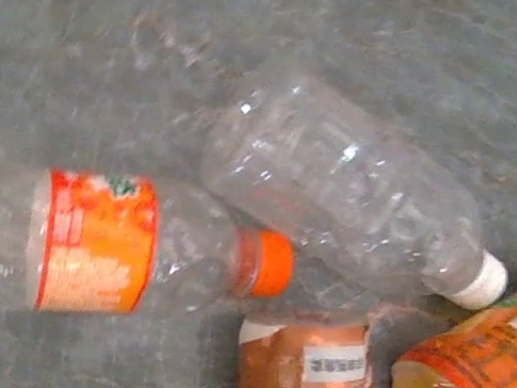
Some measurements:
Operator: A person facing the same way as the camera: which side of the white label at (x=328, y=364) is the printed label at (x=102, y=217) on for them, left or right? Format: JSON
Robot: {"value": "left"}
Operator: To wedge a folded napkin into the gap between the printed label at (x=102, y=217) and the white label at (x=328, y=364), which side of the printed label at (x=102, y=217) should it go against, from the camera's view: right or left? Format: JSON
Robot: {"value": "right"}
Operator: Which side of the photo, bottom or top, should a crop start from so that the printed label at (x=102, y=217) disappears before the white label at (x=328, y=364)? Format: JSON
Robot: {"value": "top"}
